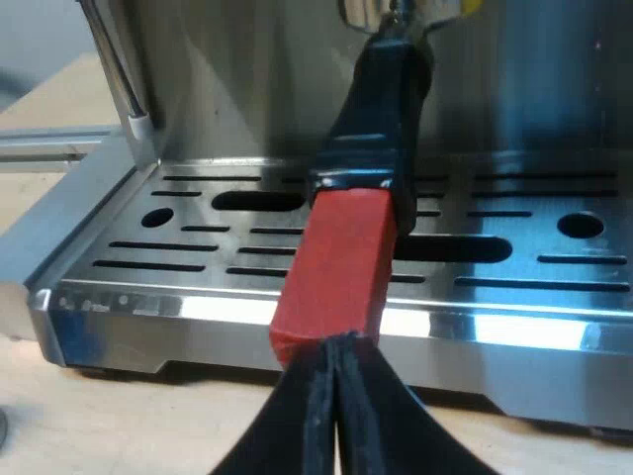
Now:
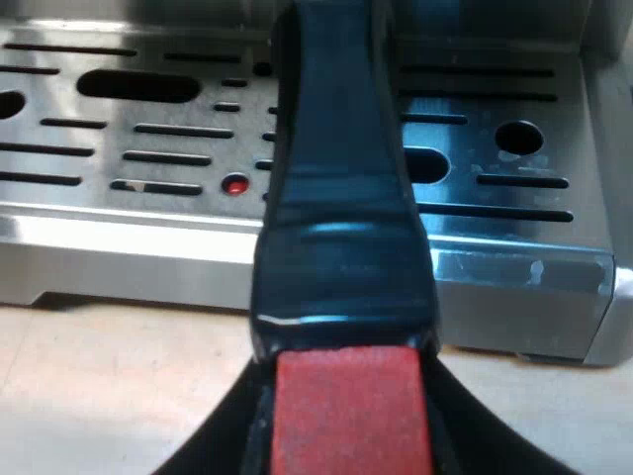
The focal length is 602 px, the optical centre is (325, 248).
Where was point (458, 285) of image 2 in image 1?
[514, 348]
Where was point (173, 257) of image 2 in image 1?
[268, 325]
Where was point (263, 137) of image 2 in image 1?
hidden
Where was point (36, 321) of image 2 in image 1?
[159, 393]
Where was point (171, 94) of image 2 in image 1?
[282, 207]
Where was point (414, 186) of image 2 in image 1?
[479, 265]
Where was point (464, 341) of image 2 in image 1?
[535, 415]
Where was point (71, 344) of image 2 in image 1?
[184, 411]
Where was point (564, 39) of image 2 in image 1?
[626, 146]
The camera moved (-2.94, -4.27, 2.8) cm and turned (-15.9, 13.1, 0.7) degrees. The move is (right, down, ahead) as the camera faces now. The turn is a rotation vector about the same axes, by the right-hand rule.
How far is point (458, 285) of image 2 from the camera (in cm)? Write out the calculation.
In image 1: (514, 348)
Lens distortion: small
Corrected for the turn = (514, 348) rotated by (15.9, -13.1, -0.7) degrees = (369, 177)
Disparity in y = 177 − 285 = -108 px
Pixels from centre = 177 − 248 = -71 px
Depth = (focal length × move down − pixels from centre × move ahead) ÷ disparity = (602 × (-4.27) − (-71) × 2.8) ÷ (-108) = (-2570.54 − (-198.8)) ÷ (-108) = -2371.74 ÷ (-108) = 22.0 cm
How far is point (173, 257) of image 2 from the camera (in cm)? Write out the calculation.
In image 1: (268, 325)
Lens distortion: small
Corrected for the turn = (268, 325) rotated by (15.9, -13.1, -0.7) degrees = (122, 157)
Disparity in y = 157 − 257 = -100 px
Pixels from centre = 157 − 248 = -91 px
Depth = (focal length × move down − pixels from centre × move ahead) ÷ disparity = (602 × (-4.27) − (-91) × 2.8) ÷ (-100) = (-2570.54 − (-254.8)) ÷ (-100) = -2315.74 ÷ (-100) = 23.2 cm
